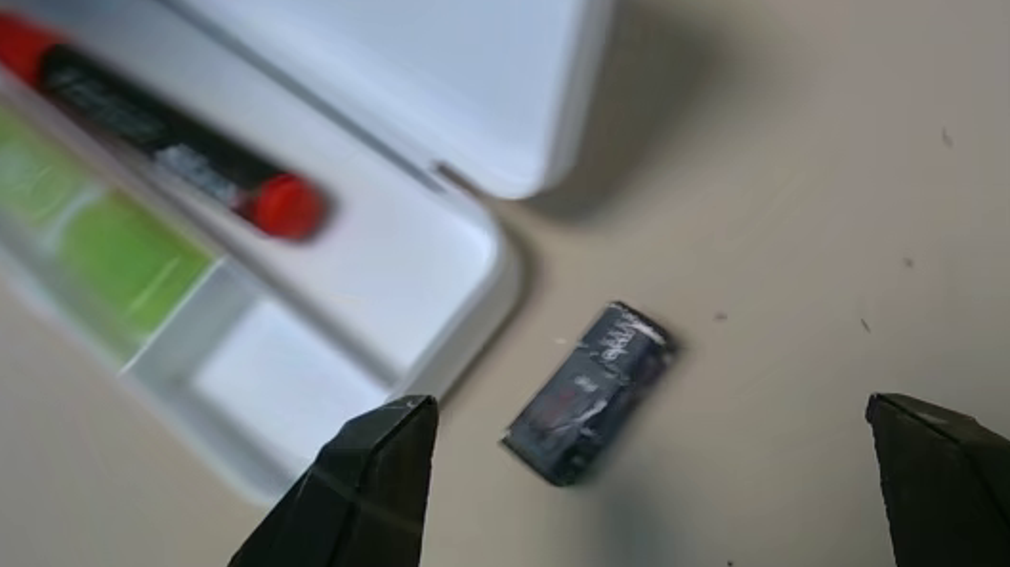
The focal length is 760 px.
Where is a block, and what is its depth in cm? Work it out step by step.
Location: (585, 392)
Edge pixels: (533, 470), (654, 321)
Apparent size = √((654 - 533)² + (470 - 321)²) = 192 px
True size ≈ 4.3 cm
Depth = focal length × true size / apparent size = 760 × 4.3 / 192 = 17.0 cm
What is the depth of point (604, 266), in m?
0.189
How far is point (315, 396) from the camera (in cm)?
18.9
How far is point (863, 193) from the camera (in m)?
0.183
